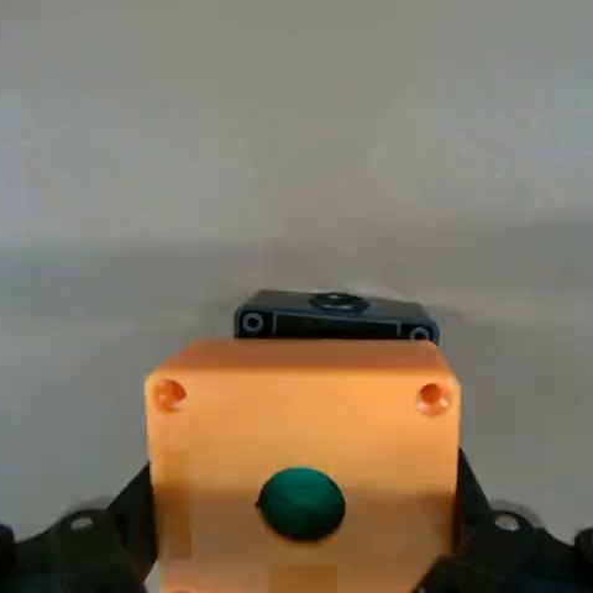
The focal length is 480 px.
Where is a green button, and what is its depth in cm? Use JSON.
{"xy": [300, 503], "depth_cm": 11.7}
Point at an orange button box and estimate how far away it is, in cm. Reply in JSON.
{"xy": [303, 425], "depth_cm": 11.4}
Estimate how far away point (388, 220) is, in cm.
18.5
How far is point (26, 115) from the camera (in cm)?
18.0
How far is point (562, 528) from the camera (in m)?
0.209
